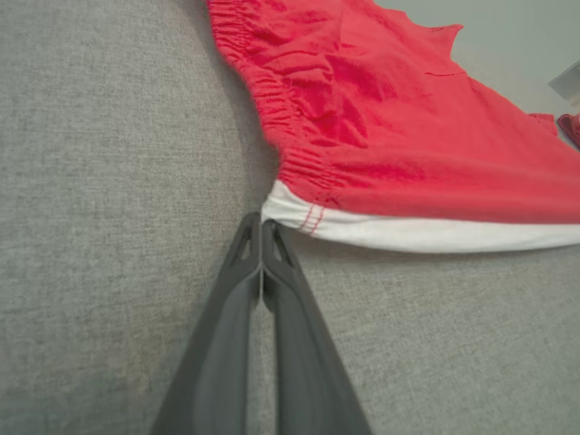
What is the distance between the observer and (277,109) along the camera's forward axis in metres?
0.134

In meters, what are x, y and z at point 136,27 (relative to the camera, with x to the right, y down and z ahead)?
(-0.074, -0.094, 0.131)

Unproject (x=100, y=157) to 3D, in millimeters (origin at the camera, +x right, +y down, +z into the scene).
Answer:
(-67, -21, 95)

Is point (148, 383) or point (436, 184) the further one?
point (436, 184)

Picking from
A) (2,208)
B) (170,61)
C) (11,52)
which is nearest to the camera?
(2,208)

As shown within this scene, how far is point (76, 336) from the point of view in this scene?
0.073 meters

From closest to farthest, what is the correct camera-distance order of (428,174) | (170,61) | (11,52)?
(11,52)
(170,61)
(428,174)

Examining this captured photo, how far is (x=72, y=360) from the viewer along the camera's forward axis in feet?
0.233

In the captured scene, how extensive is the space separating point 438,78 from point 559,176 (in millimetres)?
108

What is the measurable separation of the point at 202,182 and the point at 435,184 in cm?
11.6

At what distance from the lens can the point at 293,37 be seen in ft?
0.512

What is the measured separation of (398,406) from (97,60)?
18.1 cm

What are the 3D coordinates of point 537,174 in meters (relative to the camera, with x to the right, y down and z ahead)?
(0.157, -0.028, 0.202)

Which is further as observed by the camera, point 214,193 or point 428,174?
point 428,174

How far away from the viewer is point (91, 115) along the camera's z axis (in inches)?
3.94

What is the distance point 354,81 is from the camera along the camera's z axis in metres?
0.168

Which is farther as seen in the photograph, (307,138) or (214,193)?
(307,138)

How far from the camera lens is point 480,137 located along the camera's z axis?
22.0 centimetres

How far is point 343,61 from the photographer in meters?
0.159

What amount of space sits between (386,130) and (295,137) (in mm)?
65

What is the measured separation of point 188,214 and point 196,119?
45mm

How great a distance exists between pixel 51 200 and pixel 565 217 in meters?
0.280

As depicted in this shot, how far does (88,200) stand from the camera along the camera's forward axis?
0.288 ft
